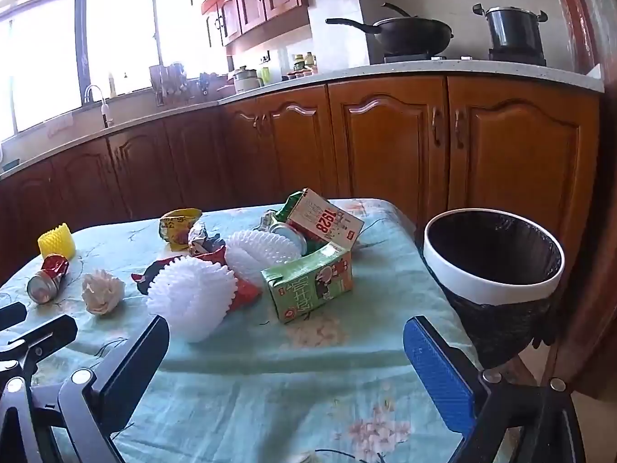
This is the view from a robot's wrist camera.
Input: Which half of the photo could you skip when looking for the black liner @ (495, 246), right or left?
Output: left
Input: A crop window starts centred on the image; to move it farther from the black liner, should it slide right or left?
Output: left
